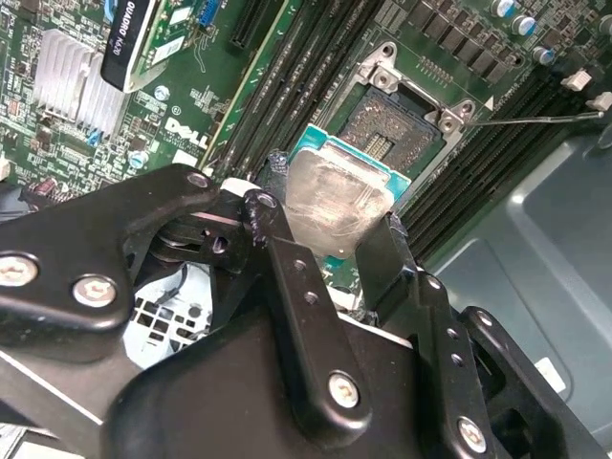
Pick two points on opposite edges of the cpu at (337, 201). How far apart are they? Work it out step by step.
True span ≈ 3.9 cm
Opposite edges: (287, 173), (373, 222)
Span in pixels = sqrt((373 - 287)^2 + (222 - 173)^2) = 99 px
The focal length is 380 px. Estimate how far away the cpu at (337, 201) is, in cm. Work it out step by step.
Distance = focal length * true span / span in pixels = 380 * 3.9 / 99 = 15.0 cm
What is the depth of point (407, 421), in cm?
7.2
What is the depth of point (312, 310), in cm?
7.6
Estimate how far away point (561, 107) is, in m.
0.207
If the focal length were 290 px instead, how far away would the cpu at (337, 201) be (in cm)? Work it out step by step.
Distance = focal length * true span / span in pixels = 290 * 3.9 / 99 = 11.4 cm
